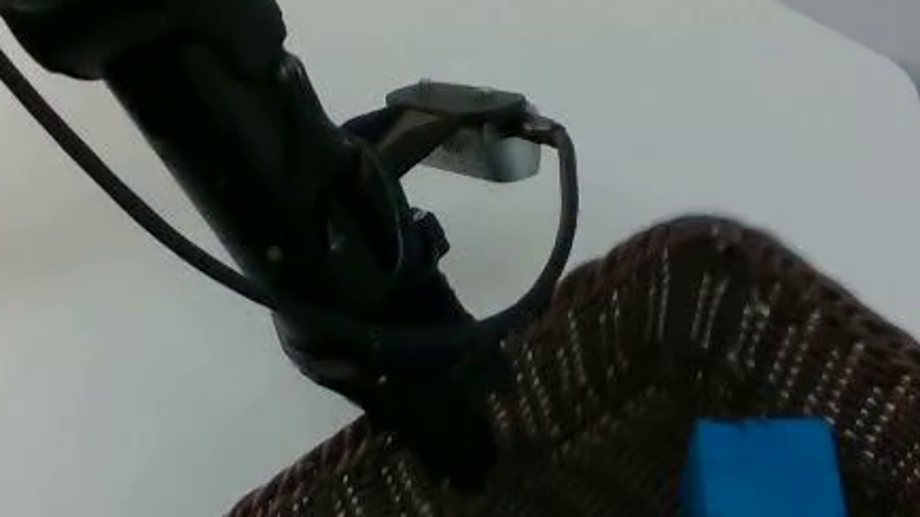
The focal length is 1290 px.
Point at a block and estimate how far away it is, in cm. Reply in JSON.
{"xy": [766, 513], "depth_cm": 47.6}
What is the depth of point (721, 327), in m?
0.572
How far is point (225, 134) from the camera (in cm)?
40.6
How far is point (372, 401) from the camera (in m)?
0.479
